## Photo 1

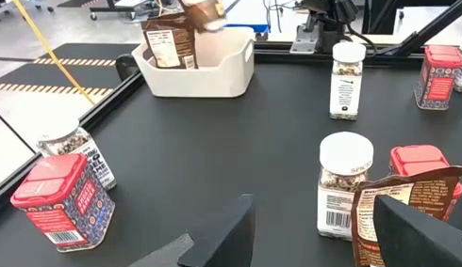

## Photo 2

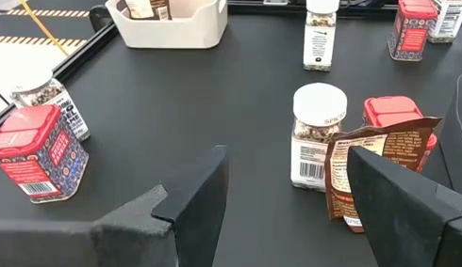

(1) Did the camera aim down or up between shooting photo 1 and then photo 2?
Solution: Down
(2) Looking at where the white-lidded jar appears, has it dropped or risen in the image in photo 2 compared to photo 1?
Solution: Risen
